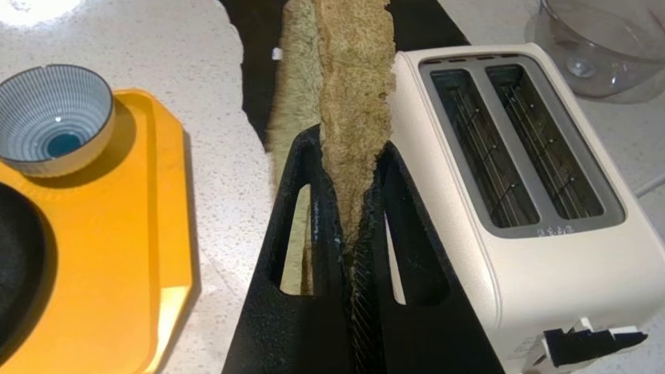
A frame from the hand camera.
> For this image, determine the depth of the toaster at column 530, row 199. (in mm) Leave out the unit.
324
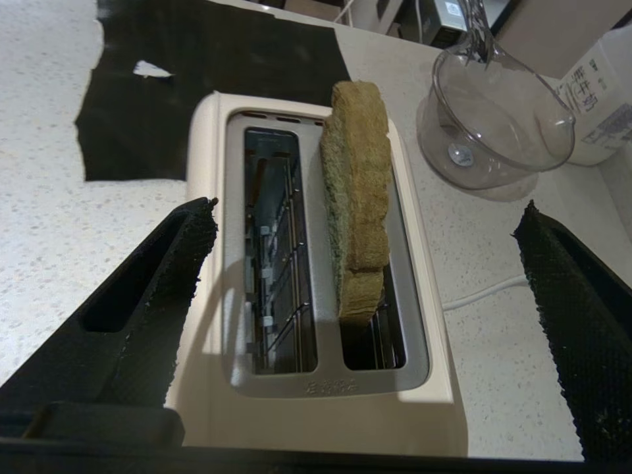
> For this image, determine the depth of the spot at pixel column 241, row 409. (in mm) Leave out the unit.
160
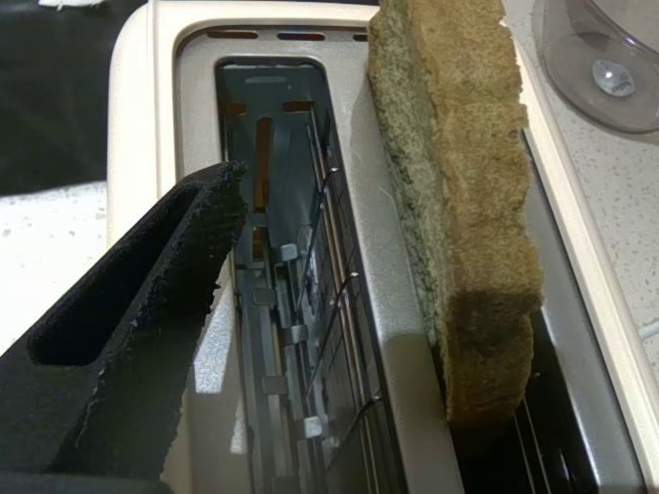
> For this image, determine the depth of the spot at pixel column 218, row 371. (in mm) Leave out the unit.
134
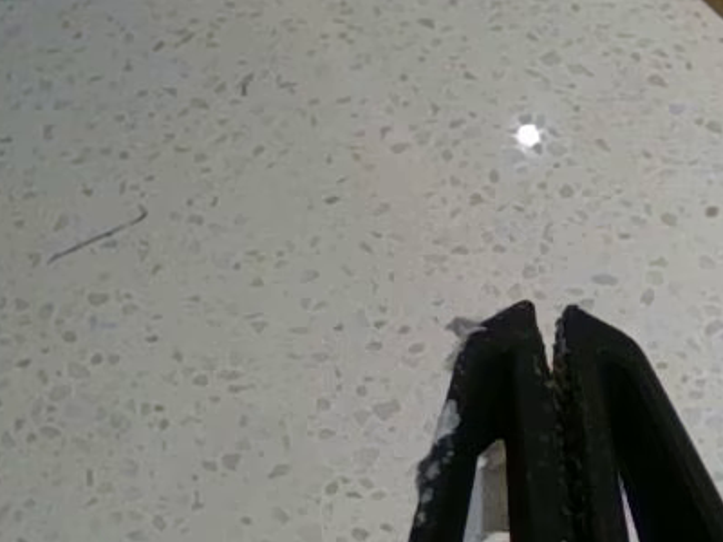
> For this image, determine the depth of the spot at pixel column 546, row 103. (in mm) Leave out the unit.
309
